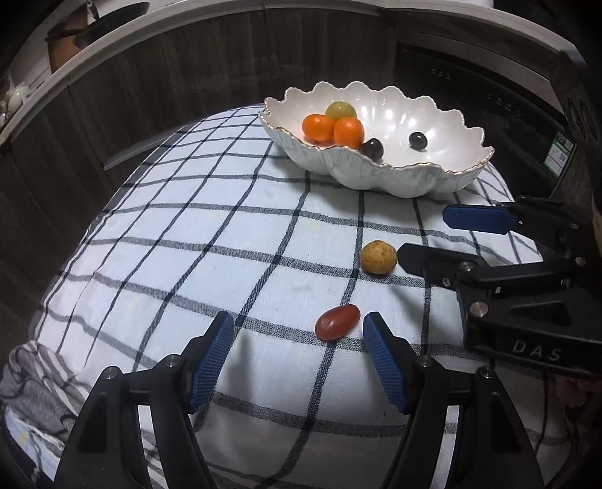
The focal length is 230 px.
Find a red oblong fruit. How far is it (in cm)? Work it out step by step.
Location: (337, 321)
Edges: (315, 332), (360, 312)
Apparent size = sqrt((360 - 315)^2 + (332 - 312)^2) = 49 px
Physical size ≈ 3.0 cm
Distance from the camera = focal length * physical size / apparent size = 230 * 3.0 / 49 = 14.1 cm
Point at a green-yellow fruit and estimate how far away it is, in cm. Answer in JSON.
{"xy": [337, 111], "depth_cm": 27.3}
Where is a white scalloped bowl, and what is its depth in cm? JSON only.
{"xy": [454, 157], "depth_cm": 23.0}
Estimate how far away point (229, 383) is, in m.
0.123
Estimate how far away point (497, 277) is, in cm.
6.7
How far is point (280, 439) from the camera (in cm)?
10.0
